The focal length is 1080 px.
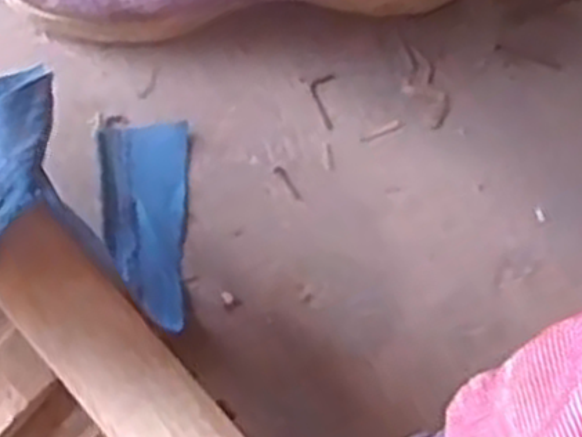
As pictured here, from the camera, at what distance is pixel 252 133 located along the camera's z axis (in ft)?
1.837

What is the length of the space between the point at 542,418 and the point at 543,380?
0.53 inches

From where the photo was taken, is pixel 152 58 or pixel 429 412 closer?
pixel 429 412

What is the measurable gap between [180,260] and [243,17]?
0.452 ft

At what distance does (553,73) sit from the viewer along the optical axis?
59.1cm

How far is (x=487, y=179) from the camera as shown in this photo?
566 mm

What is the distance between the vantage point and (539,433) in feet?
0.925

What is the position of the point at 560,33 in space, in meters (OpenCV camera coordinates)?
(0.146, -0.100, 0.596)

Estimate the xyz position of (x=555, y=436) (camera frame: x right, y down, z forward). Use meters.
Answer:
(0.067, 0.055, 0.279)

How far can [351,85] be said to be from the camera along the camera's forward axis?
1.882ft

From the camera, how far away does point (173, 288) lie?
529 mm

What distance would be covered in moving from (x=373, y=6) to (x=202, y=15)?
0.091 m

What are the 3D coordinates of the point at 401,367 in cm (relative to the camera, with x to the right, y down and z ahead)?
(5.3, 7.1, 52.4)

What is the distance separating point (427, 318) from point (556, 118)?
135 millimetres

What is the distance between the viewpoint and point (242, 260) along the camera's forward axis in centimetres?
53.9

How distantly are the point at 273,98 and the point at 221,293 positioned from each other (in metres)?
0.108

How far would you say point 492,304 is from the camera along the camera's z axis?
0.542 metres

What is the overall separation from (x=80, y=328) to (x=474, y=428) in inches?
5.32

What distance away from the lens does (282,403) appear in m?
0.516
